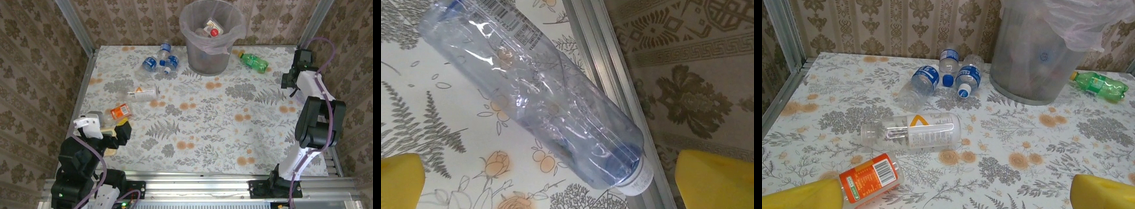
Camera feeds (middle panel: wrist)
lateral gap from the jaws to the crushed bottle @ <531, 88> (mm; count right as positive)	-9
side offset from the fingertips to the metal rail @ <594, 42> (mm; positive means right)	+41
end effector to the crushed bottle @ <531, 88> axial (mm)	64
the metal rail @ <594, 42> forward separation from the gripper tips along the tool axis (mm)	140
